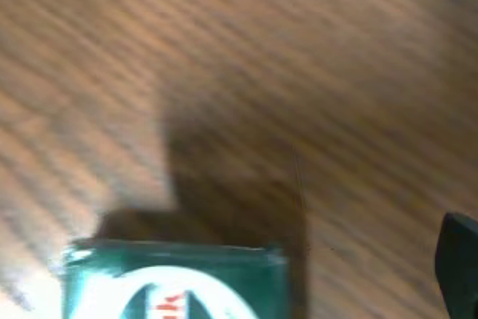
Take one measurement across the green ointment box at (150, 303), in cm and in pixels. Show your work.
Actual size ~ 6.0 cm
Edge pixels: (65, 303), (287, 303)
Size in pixels = 287 - 65 = 222 px
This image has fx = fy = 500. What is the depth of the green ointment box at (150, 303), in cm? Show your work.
Depth = focal length * actual size / size in pixels = 500 * 6.0 / 222 = 13.5 cm
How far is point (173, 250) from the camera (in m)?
0.135
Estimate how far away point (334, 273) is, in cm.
15.5
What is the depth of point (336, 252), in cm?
15.6
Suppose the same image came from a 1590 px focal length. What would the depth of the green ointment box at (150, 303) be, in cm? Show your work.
Depth = focal length * actual size / size in pixels = 1590 * 6.0 / 222 = 43.0 cm
